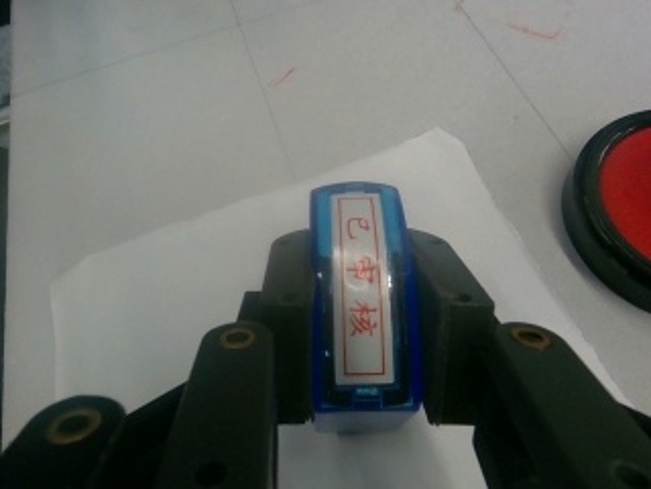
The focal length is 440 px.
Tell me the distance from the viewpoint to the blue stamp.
86 millimeters

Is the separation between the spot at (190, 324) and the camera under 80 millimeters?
No

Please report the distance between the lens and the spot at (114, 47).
200 millimeters

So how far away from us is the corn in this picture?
I can't spot any corn.

